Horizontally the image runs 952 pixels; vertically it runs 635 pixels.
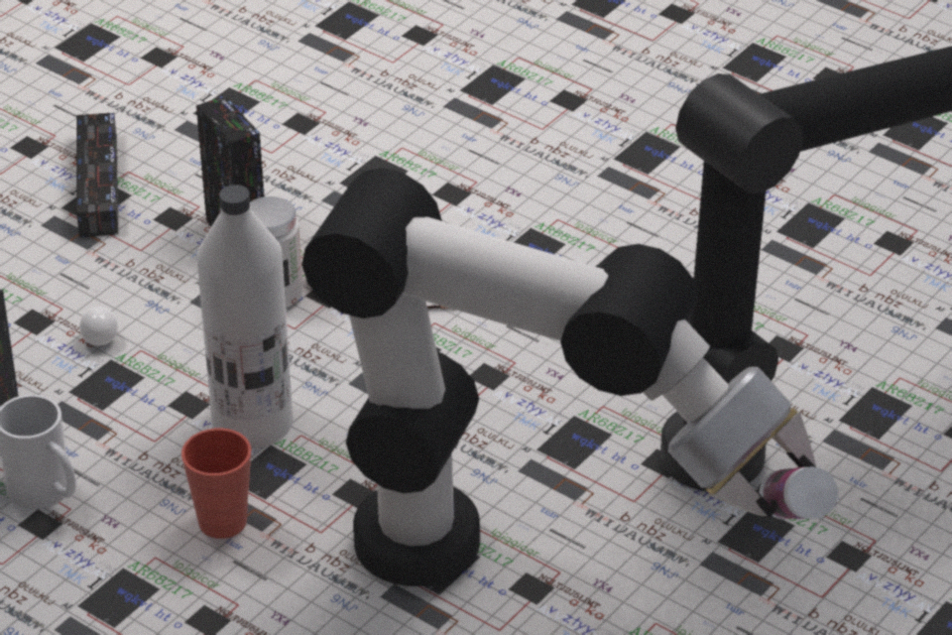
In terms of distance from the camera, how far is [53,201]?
3589mm

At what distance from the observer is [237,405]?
321.9 centimetres

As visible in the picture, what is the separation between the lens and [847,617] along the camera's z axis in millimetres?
3056

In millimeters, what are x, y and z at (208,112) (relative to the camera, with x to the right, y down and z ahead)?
(-302, -232, 3438)

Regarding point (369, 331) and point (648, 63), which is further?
point (648, 63)

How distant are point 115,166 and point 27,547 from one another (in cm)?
60.7

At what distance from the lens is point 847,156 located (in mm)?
3639

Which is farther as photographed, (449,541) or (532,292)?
(449,541)

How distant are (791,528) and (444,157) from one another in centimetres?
73.8

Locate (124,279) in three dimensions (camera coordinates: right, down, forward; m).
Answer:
(-0.402, -0.044, 3.477)

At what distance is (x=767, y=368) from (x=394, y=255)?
0.484 meters

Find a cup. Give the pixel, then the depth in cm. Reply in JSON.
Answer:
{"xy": [218, 480], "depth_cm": 308.6}

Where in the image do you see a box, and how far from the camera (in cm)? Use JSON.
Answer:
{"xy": [96, 175], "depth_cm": 356.7}

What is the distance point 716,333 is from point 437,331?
42.7 centimetres

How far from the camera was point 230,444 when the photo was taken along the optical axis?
3139 mm

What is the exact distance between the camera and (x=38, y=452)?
123.63 inches

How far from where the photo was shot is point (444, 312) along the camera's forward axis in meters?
3.427

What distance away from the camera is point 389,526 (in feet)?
10.137
